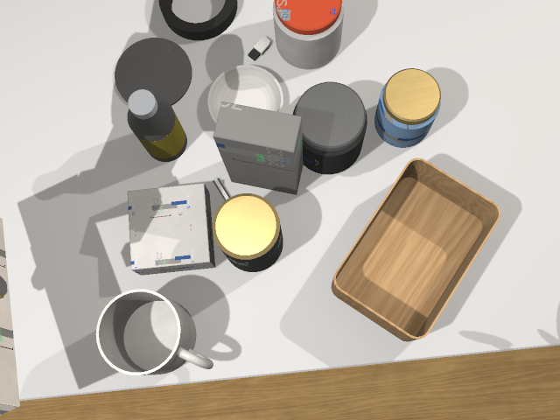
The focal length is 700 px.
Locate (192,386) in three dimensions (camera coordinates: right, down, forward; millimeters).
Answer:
(-197, 394, 1559)

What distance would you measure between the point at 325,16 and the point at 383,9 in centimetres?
15.0

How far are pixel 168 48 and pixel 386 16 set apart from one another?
0.957ft

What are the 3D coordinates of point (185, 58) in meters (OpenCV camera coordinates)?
(-0.125, -0.200, 0.917)

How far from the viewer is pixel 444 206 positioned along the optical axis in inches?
33.87

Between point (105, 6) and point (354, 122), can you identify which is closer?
point (354, 122)

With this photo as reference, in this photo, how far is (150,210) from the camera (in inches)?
32.51

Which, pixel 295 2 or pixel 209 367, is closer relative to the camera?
pixel 209 367

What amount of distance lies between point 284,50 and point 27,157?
0.358 meters

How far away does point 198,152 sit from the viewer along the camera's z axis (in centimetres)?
89.2

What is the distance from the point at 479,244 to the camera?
0.795 meters

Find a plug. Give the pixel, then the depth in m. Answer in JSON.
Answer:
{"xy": [260, 48], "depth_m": 0.909}

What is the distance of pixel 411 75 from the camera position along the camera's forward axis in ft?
2.631

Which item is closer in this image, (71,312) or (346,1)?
(71,312)

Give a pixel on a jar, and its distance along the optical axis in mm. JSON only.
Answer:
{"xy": [407, 108], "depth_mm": 793}

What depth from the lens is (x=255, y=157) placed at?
74.7 centimetres

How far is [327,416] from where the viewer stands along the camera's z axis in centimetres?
153.3

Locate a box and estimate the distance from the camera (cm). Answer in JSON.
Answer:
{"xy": [260, 147], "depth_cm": 70.9}

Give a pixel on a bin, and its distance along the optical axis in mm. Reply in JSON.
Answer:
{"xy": [415, 250], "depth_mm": 850}

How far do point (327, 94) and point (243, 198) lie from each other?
0.504 feet

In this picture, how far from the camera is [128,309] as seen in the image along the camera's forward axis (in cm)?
81.5
